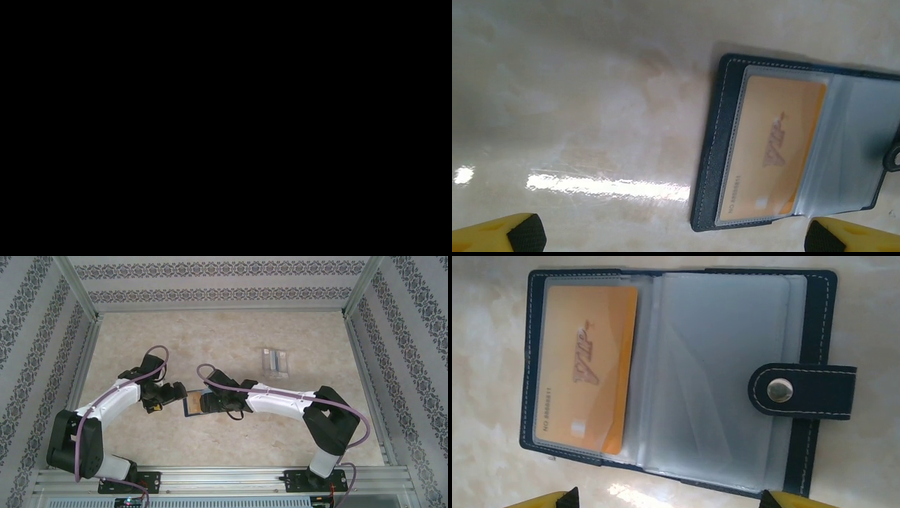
**hand lined up w/ the card holder @ (674,371) to within 4.5 cm? Return a boolean.**
True

**How far are you from the orange card @ (585,367)? Measure from the fingertips. A rough figure will do.**
9 cm in a straight line.

**What forward advance puts the fingertips level with the card holder @ (674,371)? A rough figure will do.**
Roughly 6 cm.

